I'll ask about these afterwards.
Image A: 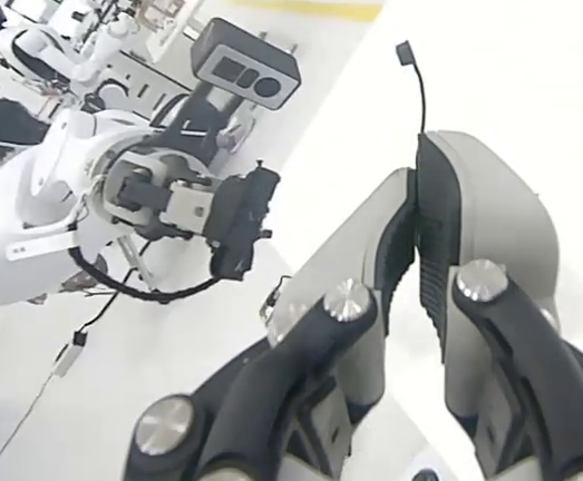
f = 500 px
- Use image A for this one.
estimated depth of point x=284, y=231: 72.0 centimetres
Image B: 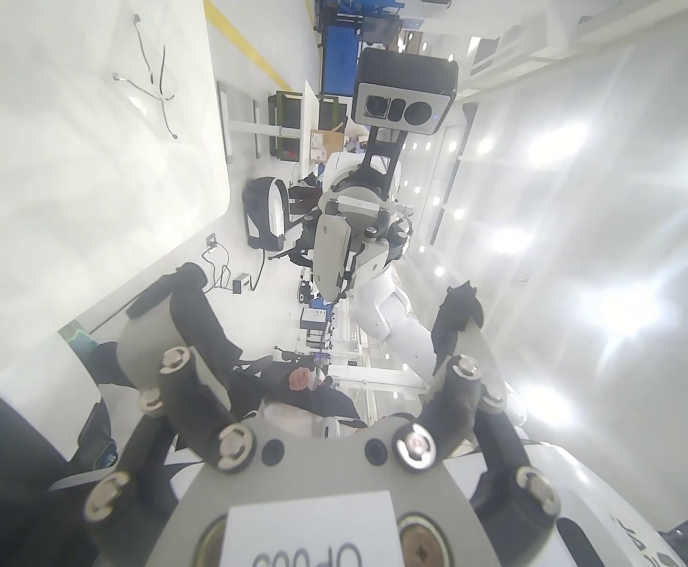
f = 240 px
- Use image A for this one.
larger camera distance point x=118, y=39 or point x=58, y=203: point x=118, y=39
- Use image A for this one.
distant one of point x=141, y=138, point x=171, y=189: point x=141, y=138
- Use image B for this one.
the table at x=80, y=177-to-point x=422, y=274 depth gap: 568.7 centimetres
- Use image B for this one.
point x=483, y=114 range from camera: 463.2 centimetres
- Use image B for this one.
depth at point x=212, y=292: 182.5 centimetres
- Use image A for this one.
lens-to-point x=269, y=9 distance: 366.4 centimetres
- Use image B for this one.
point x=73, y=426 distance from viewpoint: 53.0 centimetres
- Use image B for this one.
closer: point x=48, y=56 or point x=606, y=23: point x=48, y=56
